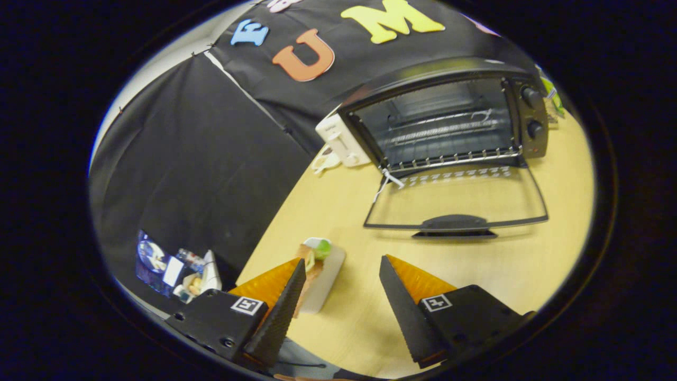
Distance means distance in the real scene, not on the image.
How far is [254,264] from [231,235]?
17.01 inches

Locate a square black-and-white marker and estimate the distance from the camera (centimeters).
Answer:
[247,305], 5.6 centimeters

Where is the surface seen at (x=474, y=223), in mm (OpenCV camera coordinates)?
(184, 42, 189)

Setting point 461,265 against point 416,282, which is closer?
point 416,282

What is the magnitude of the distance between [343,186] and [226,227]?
2.255ft

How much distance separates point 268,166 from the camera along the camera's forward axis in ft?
2.859

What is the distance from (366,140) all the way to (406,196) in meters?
0.143

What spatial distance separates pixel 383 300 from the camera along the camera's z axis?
0.195 meters

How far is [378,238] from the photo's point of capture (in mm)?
285

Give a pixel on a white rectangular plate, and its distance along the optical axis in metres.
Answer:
(328, 283), 0.249 metres

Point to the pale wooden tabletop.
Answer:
[476, 265]

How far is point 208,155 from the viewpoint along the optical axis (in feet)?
2.144

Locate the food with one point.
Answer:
[314, 256]

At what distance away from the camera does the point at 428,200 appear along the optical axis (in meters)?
0.281

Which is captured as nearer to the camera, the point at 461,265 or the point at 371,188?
the point at 461,265

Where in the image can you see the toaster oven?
(449, 127)

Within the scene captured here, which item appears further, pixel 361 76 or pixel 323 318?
pixel 361 76

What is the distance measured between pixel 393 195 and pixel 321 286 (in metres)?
0.238

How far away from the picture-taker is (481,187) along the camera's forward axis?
22.4 centimetres

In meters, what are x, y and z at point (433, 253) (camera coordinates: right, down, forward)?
(0.127, 0.090, 0.208)

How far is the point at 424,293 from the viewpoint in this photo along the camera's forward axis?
74mm

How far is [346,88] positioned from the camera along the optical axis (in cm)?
61.0
